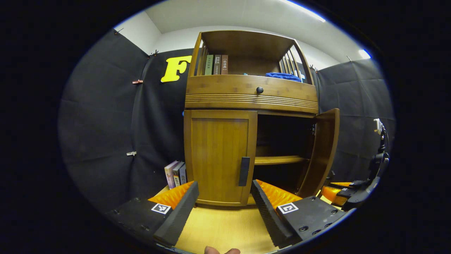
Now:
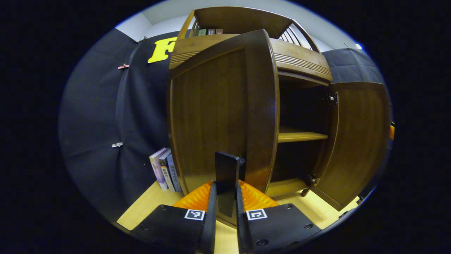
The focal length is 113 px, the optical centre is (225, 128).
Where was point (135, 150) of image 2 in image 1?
[147, 160]
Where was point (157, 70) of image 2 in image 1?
[170, 91]
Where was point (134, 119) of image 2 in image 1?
[148, 132]
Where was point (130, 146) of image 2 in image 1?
[143, 156]
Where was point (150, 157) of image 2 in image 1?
[165, 168]
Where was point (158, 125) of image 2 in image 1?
[170, 140]
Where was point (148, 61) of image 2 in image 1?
[161, 80]
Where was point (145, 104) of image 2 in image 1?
[159, 120]
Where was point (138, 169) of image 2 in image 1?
[148, 176]
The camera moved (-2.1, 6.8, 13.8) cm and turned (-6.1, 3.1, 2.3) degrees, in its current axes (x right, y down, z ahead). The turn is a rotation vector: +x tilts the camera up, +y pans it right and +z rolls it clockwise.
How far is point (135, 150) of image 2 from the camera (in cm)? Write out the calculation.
Match in image 1: (147, 160)
Lens distortion: too large to triangulate
Depth ≈ 72.7 cm
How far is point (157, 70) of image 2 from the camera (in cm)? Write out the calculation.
Match in image 1: (170, 91)
Lens distortion: too large to triangulate
Depth ≈ 63.8 cm
